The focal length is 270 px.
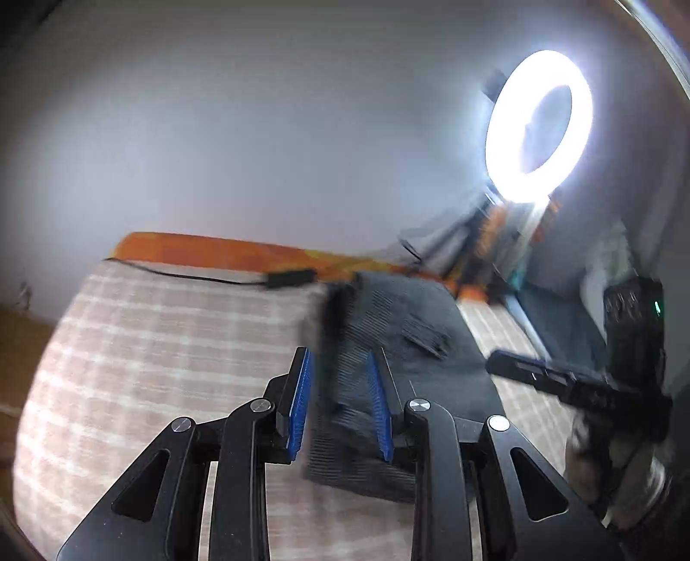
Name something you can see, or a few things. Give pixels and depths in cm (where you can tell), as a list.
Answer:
- checked bed [151,345]: 19.7 cm
- pants [388,345]

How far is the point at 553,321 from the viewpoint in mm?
401

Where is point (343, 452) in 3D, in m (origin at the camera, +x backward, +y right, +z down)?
(-0.166, 0.003, 0.120)

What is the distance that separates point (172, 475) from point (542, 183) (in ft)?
1.705

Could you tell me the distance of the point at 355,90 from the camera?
264 mm

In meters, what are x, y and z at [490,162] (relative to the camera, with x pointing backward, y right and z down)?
(-0.267, 0.188, -0.155)

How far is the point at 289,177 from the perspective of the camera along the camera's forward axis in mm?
329

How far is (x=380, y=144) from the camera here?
1.039 feet

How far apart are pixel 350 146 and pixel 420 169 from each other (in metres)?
0.109

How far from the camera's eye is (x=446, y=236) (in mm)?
397

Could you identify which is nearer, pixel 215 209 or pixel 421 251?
pixel 215 209

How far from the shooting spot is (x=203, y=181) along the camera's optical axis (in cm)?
30.5

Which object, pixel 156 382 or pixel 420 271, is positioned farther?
pixel 420 271

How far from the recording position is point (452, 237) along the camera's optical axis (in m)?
0.392

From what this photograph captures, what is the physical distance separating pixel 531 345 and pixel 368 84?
513mm

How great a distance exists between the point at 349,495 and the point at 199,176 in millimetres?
391

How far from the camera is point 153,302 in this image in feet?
0.772

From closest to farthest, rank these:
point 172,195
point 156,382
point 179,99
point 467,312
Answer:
point 156,382, point 179,99, point 172,195, point 467,312
